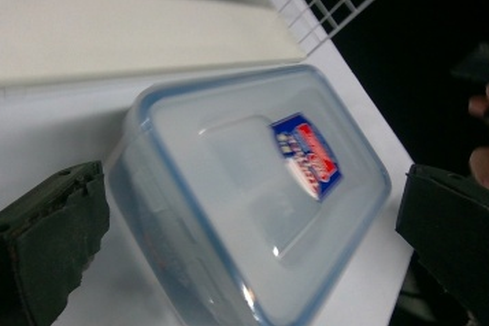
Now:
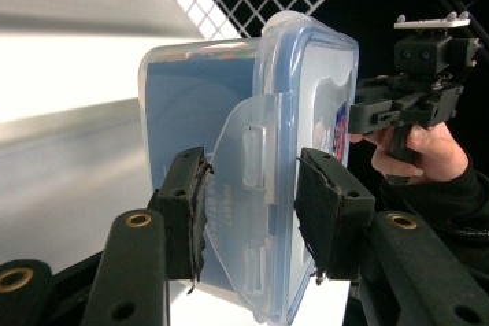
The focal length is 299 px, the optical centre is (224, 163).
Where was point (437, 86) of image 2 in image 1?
out of view
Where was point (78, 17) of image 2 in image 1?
out of view
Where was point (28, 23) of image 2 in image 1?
out of view
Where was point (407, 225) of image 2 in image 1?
on the gripper
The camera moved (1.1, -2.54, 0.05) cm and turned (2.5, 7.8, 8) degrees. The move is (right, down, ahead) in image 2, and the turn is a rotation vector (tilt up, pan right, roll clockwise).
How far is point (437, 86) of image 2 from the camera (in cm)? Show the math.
Same point in image 1: out of view, so can't triangulate
Depth ≈ 26.3 cm
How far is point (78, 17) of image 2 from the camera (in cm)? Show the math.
Same point in image 1: out of view, so can't triangulate
Depth ≈ 26.1 cm
